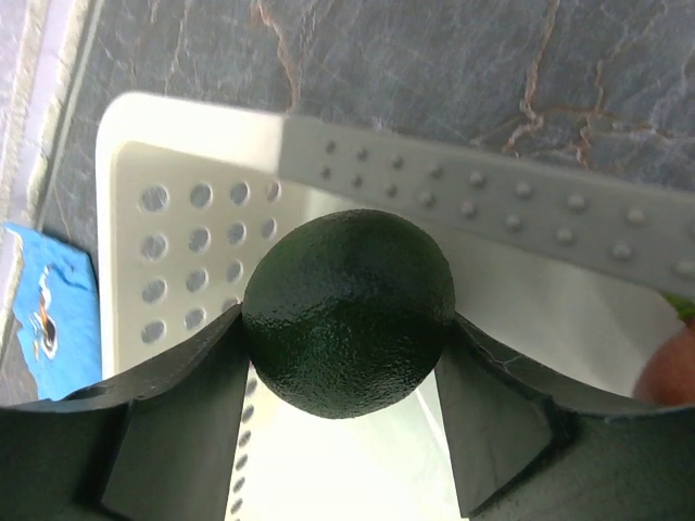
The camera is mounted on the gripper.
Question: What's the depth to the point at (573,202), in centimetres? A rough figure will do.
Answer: ~6cm.

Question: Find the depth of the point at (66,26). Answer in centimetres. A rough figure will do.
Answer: ~26cm.

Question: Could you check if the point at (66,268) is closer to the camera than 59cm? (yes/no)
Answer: Yes.

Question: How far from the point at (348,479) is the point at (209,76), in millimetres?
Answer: ~200mm.

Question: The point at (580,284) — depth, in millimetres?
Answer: ~122mm.

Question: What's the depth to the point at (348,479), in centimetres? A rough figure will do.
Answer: ~19cm.

